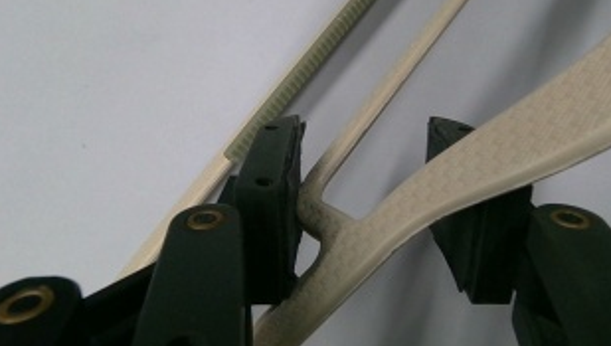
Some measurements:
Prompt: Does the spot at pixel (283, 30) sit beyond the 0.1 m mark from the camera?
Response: yes

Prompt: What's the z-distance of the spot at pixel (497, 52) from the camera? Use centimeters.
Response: 14 cm

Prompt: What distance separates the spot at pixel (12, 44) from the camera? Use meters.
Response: 0.21 m

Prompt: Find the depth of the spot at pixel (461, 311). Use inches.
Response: 5 in

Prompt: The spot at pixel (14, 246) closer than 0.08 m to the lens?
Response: no

